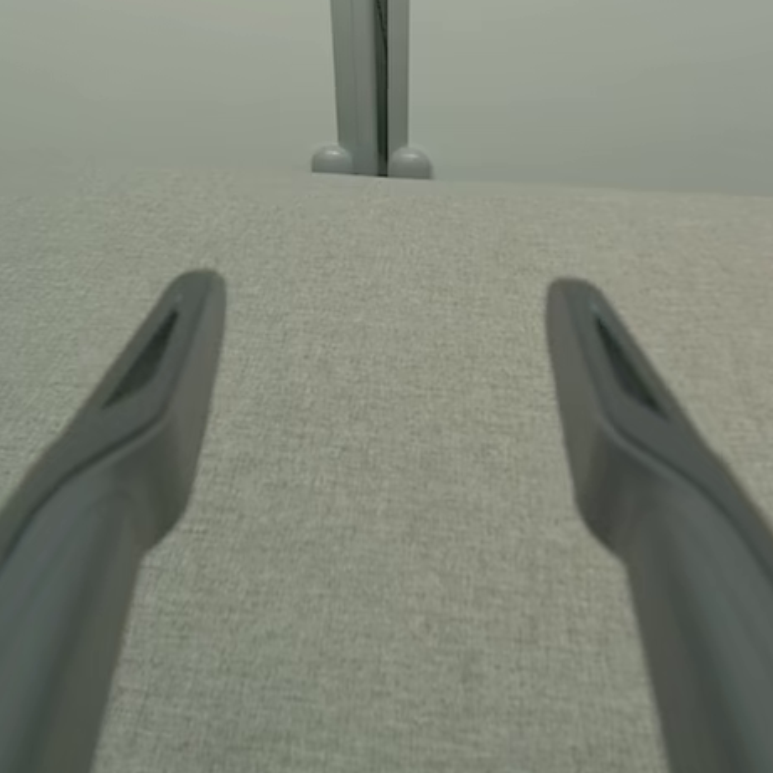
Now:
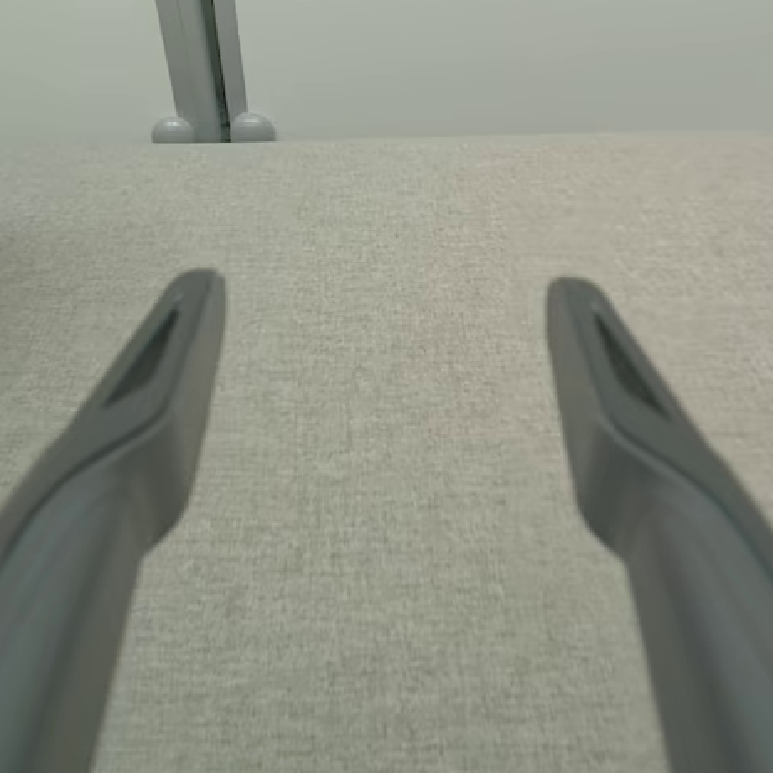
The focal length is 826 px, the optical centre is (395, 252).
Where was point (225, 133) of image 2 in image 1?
[383, 166]
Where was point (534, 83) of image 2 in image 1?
[706, 139]
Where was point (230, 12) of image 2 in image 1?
[403, 49]
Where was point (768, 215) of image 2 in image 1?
out of view
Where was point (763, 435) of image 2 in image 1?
out of view
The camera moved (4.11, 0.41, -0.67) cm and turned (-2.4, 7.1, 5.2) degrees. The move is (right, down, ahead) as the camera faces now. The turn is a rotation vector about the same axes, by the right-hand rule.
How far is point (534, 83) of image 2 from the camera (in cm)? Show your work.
In image 1: (706, 139)
Lens distortion: small
With the camera's turn undone = (706, 139) rotated by (2.4, -7.1, -5.2) degrees = (583, 86)
Parallax in x = 583 - 534 = 49 px
Pixels from centre = 583 - 395 = 188 px
Depth = (focal length * move right - pixels from centre * move ahead) / parallax = (826 * 4.11 - 188 * (-0.67)) / 49 = (3394.86 - (-125.96)) / 49 = 3520.82 / 49 = 71.9 cm
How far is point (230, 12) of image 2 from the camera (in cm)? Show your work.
In image 1: (403, 49)
Lens distortion: small
With the camera's turn undone = (403, 49) rotated by (2.4, -7.1, -5.2) degrees = (279, 15)
Parallax in x = 279 - 230 = 49 px
Pixels from centre = 279 - 395 = -116 px
Depth = (focal length * move right - pixels from centre * move ahead) / parallax = (826 * 4.11 - (-116) * (-0.67)) / 49 = (3394.86 - 77.72) / 49 = 3317.14 / 49 = 67.7 cm
